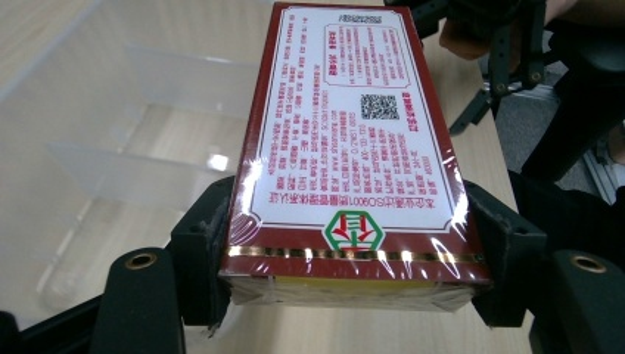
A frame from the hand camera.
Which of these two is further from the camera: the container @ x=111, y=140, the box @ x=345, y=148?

The container.

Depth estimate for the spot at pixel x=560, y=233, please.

35.1cm.

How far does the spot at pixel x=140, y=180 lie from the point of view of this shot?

21.1cm.

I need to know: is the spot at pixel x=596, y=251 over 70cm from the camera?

No.

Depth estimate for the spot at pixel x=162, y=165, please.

19.2cm.

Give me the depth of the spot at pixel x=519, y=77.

23.2cm.

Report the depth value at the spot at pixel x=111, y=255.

21.8cm.

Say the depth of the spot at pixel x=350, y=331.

20.7cm.

